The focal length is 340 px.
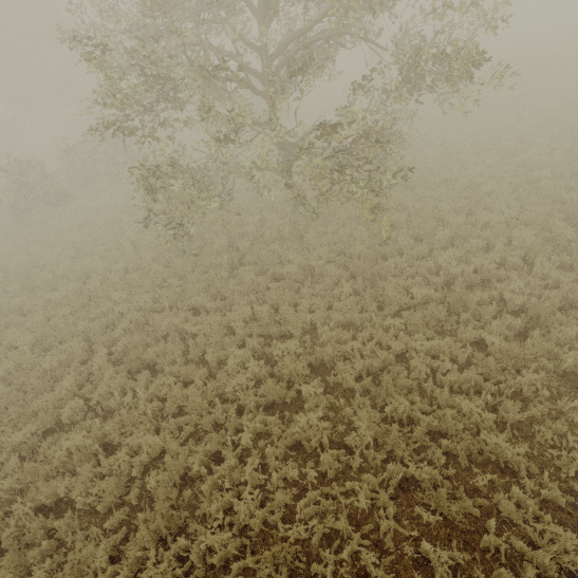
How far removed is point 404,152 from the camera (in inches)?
631

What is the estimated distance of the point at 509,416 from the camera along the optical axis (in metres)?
6.07

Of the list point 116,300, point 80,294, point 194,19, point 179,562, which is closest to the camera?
point 179,562

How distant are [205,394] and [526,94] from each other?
2400 cm

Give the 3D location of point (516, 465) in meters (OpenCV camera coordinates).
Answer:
(3.75, 2.90, 5.63)

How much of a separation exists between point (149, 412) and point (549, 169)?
48.3 ft

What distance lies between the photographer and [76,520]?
6350 mm

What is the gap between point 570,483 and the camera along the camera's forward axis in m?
5.35

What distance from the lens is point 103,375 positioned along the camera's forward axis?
8835 millimetres

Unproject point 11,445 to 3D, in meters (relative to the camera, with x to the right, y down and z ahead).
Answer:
(-6.02, 3.38, 7.61)

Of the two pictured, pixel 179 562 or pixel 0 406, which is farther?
pixel 0 406

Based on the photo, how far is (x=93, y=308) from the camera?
1113 cm

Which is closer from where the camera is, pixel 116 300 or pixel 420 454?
pixel 420 454

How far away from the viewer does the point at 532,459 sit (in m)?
5.70

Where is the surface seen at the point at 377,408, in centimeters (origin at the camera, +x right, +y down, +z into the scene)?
(179, 238, 686)

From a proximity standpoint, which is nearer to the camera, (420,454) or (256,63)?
(420,454)

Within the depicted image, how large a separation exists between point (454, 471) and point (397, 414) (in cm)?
124

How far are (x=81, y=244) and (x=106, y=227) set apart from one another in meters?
1.97

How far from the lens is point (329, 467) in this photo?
6.15 meters

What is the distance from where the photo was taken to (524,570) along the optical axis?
4.65m

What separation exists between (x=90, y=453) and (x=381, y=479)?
19.7 feet

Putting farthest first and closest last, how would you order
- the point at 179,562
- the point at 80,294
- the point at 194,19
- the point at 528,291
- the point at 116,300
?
the point at 80,294 > the point at 116,300 > the point at 194,19 > the point at 528,291 > the point at 179,562
